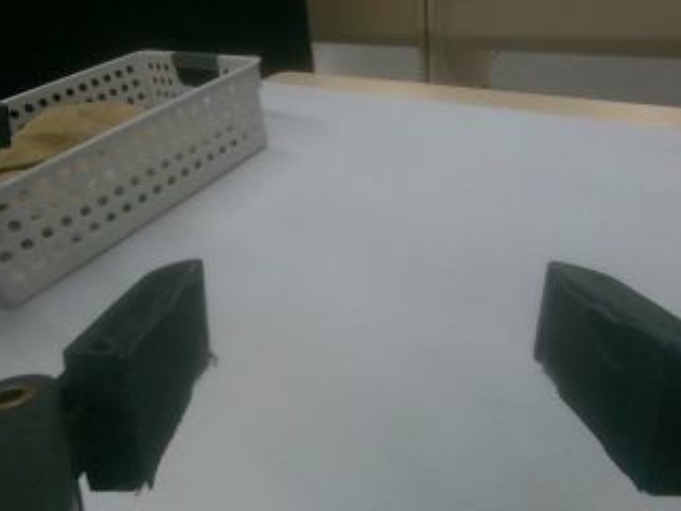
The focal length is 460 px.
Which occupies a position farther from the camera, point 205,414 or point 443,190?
point 443,190

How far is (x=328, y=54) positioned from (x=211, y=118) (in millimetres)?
1830

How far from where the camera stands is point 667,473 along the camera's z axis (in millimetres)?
67

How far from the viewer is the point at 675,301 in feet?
0.812

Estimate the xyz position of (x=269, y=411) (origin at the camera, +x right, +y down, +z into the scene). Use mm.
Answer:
(-35, 77, 227)

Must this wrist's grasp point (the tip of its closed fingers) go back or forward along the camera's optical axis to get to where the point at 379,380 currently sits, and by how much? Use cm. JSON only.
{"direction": "forward", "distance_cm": 12.1}

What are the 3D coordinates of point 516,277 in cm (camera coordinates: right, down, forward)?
(10.4, 1.3, 27.7)

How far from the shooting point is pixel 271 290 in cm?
29.6

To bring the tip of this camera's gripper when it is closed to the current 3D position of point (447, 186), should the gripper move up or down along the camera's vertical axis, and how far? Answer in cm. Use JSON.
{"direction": "up", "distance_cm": 6.1}

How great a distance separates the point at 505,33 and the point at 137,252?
1.545 metres

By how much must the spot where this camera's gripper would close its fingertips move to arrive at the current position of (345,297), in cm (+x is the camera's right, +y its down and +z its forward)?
(-0.3, 1.9, 17.0)

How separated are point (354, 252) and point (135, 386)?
25.4cm

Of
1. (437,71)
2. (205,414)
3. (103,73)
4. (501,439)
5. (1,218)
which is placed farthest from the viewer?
(437,71)

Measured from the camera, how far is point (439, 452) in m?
0.200

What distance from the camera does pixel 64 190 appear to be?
317mm

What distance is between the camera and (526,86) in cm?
183.1

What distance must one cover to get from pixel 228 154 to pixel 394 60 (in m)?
1.656

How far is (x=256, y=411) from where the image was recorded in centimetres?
22.7

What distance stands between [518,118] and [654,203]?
0.167m

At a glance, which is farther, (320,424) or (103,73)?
(103,73)

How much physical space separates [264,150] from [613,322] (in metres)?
0.422

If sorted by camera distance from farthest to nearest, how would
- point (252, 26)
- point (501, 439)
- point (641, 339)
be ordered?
point (252, 26)
point (501, 439)
point (641, 339)

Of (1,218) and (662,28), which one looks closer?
(1,218)

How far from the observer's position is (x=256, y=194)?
0.396m

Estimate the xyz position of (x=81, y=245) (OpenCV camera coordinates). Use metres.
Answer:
(-0.194, -0.007, 0.340)

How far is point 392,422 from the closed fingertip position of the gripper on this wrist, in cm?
12.4

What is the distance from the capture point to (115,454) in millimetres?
65
